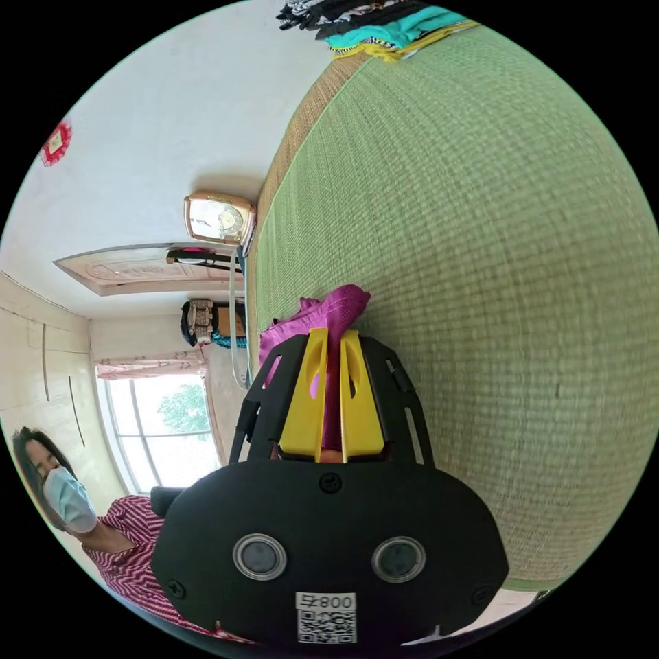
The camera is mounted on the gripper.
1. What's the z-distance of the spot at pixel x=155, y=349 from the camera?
About 171.3 centimeters.
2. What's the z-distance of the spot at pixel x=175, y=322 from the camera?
About 185.9 centimeters.
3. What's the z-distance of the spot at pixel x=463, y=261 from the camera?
About 8.5 centimeters.
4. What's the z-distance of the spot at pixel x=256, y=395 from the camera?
About 7.6 centimeters.
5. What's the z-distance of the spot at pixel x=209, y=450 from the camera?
About 205.6 centimeters.
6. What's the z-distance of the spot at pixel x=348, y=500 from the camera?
About 4.0 centimeters.
